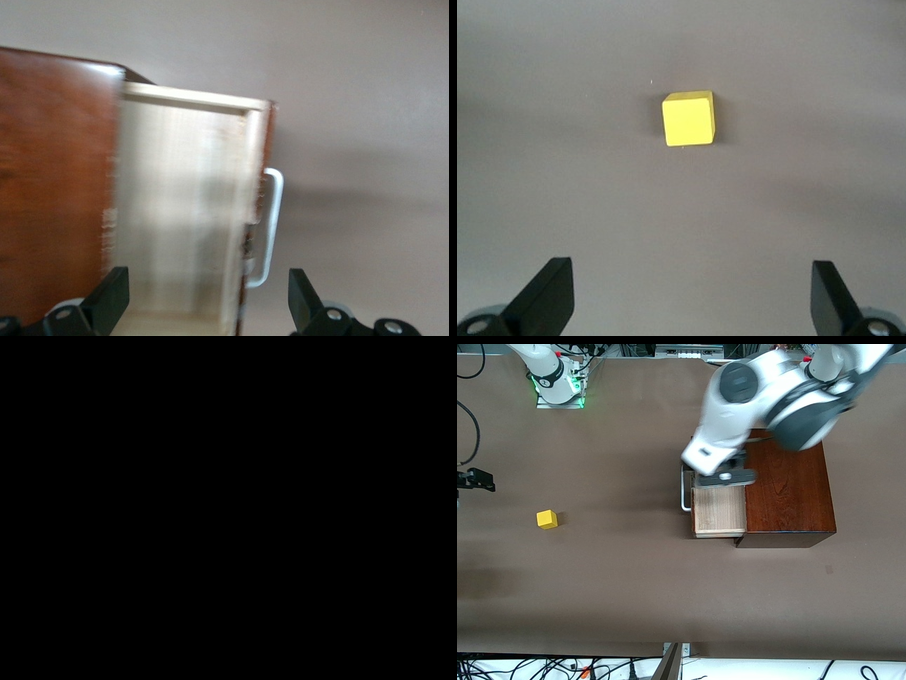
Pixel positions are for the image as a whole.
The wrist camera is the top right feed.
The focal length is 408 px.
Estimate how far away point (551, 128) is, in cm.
48.5
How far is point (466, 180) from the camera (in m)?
0.509
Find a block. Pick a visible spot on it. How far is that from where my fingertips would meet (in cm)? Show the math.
Where the fingertips would meet: at (696, 270), depth: about 16.4 cm
Block: at (688, 118), depth: about 42.4 cm
Forward = object depth - fingertip depth = 42.4 - 16.4 = 26.0 cm
Right of the fingertips: about -2.5 cm
Down from the fingertips: about -6.4 cm
Total distance = sqrt(forward^2 + right^2 + down^2) = sqrt(26.0^2 + (-2.5)^2 + (-6.4)^2) = 26.9 cm
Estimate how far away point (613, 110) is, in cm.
47.6
